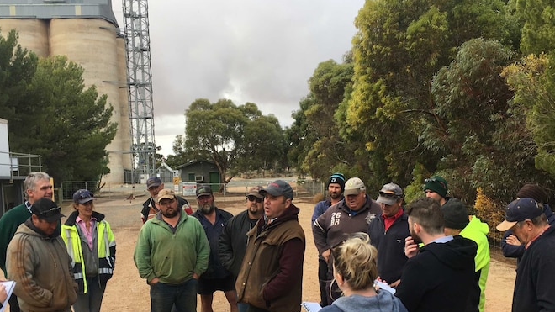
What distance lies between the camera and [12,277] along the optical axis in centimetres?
322

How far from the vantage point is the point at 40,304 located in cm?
326

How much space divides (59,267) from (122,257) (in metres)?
7.71

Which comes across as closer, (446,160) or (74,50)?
(446,160)

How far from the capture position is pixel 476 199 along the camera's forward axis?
10.6 m

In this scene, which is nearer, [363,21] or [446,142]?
[446,142]

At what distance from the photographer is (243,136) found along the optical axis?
36527 millimetres

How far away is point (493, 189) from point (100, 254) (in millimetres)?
8691

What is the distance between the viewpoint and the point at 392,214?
11.8ft

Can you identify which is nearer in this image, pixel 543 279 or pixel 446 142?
pixel 543 279

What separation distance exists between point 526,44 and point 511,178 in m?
2.98

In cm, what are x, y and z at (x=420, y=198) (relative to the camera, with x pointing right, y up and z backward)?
(85, -25, -243)

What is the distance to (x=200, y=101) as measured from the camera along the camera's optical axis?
126ft

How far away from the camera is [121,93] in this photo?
62152mm

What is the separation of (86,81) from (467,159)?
5337 cm

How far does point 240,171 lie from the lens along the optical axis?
1454 inches

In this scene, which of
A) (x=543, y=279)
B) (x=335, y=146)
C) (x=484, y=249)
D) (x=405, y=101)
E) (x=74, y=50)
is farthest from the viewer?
(x=74, y=50)

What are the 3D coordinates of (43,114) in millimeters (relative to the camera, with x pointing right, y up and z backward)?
(-12225, 2161, -22081)

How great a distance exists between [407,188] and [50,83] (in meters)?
19.5

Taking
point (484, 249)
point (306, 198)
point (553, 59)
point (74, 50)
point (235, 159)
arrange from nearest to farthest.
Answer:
point (484, 249) < point (553, 59) < point (306, 198) < point (235, 159) < point (74, 50)

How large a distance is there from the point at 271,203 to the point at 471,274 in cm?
150

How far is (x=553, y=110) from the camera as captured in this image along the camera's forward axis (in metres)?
7.51

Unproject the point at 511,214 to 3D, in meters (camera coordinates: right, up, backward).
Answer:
(1.50, -0.38, -2.61)
